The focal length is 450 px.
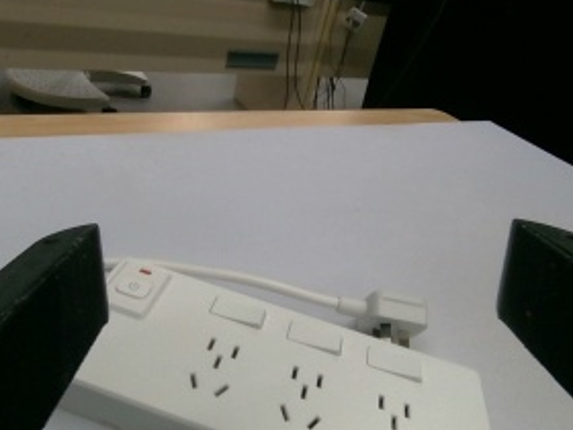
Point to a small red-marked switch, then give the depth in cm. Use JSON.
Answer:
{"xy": [134, 285], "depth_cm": 23.8}

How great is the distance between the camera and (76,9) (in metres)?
1.238

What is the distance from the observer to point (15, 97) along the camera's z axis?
1.701 m

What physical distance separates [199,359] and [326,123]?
18.19 inches

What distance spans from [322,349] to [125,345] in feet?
0.329

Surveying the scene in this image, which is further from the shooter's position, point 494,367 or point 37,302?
point 494,367

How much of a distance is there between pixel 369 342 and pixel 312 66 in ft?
5.238

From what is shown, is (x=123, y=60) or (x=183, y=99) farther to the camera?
(x=183, y=99)

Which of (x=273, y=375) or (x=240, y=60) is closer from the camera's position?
(x=273, y=375)

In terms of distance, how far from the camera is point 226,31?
1.483 meters

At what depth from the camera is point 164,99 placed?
206.3 cm

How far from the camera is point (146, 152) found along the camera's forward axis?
0.416 m

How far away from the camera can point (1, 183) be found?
32.7 cm

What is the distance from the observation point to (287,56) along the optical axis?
1645 mm

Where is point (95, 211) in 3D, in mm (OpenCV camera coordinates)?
(-145, -2, 326)

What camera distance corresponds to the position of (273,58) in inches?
63.96

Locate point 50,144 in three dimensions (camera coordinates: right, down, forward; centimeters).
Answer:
(-21.5, -6.4, 38.8)

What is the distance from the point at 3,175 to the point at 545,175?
2.042 ft
